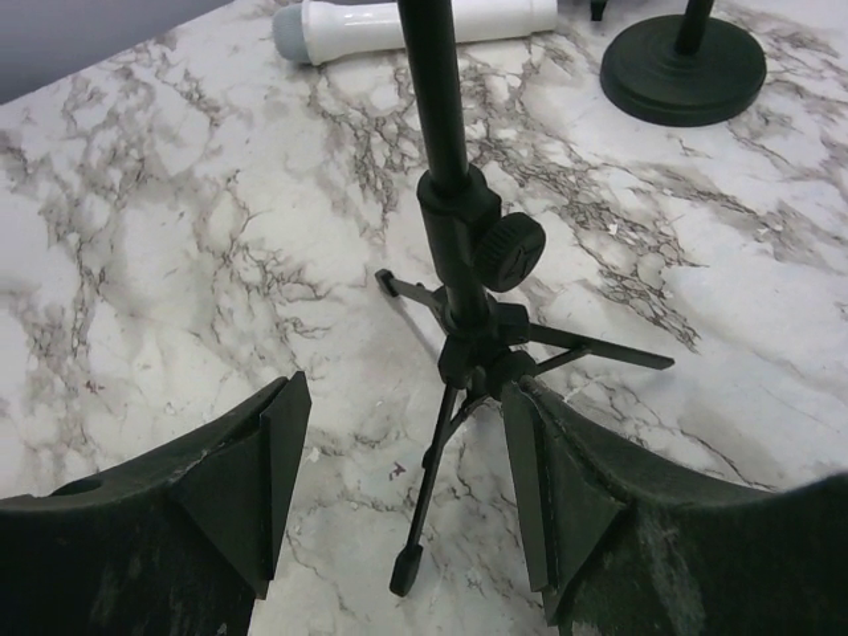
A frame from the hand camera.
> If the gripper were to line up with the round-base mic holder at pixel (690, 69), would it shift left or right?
right
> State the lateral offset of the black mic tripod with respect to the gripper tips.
right 20 mm
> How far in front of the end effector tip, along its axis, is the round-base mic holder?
roughly 284 mm
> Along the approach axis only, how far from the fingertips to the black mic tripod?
roughly 19 mm
